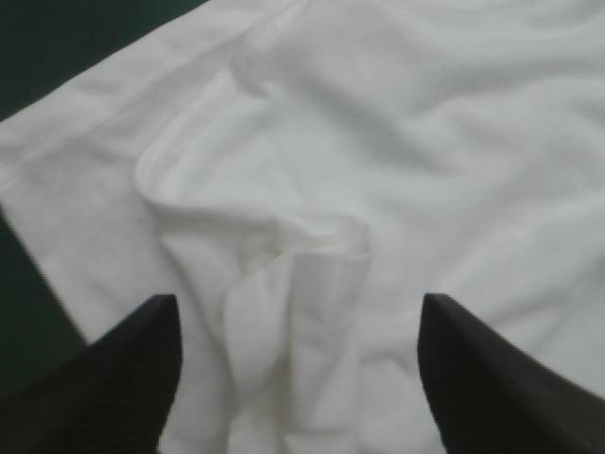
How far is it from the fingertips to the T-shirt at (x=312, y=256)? ~74 millimetres
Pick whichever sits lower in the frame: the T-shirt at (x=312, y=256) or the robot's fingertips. the robot's fingertips
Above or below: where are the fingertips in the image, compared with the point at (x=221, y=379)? above
